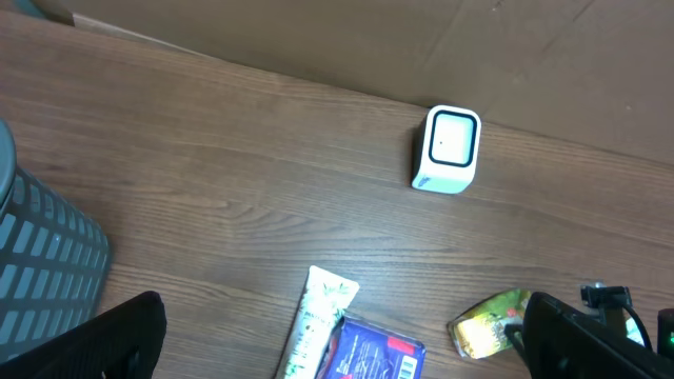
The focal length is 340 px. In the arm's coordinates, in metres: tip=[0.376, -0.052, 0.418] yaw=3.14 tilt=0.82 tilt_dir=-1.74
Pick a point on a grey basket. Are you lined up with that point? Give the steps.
Grey basket: at (55, 247)
Going straight down, the gripper lands at: (286, 311)
Offset right in the image ≈ -0.234 m
Offset up in the image ≈ 0.057 m
Image right, in the arm's axes = (cos(yaw), sin(yaw)) = (cos(3.14), sin(3.14)) = (-1.000, 0.002)
Image up, in the arm's axes = (-sin(yaw), cos(yaw)) = (-0.002, -1.000)
Move = offset right * image right + offset up * image up = -0.234 * (-1.000, 0.002) + 0.057 * (-0.002, -1.000) = (0.234, -0.057) m
New position = tip + move = (0.376, -0.052) + (0.234, -0.057) = (0.610, -0.109) m
Length of the move = sqrt(0.234^2 + (-0.057)^2) = 0.241 m
Lined up (within 0.02 m)? 0.241 >= 0.02, so no
